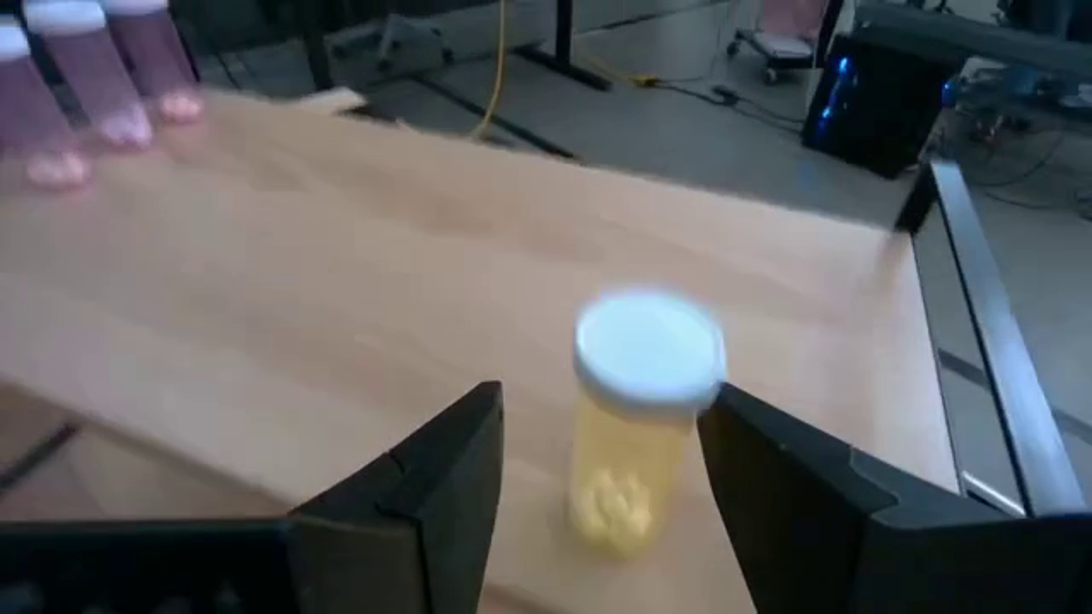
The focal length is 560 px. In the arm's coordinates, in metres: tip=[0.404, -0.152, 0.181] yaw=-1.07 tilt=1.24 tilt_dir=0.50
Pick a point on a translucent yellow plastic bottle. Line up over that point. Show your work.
Translucent yellow plastic bottle: pixel (640, 425)
Where the gripper would land: (611, 400)
Gap right in the image ≈ 0.004 m
Gap up in the image ≈ -0.012 m
Image right, in the arm's axes = (cos(yaw), sin(yaw)) = (cos(-1.07), sin(-1.07)) = (0.480, -0.877)
Image up, in the arm's axes = (-sin(yaw), cos(yaw)) = (0.877, 0.480)
Move = gap right × image right + gap up × image up = 0.004 × (0.480, -0.877) + (-0.012) × (0.877, 0.480) = (-0.009, -0.009) m
Goal = tip + move = (0.404, -0.152) + (-0.009, -0.009) = (0.395, -0.161) m
Distance to move = √((-0.009)² + (-0.009)²) = 0.013 m
Lined up to begin with (within 0.02 m)? 0.013 < 0.02, so yes
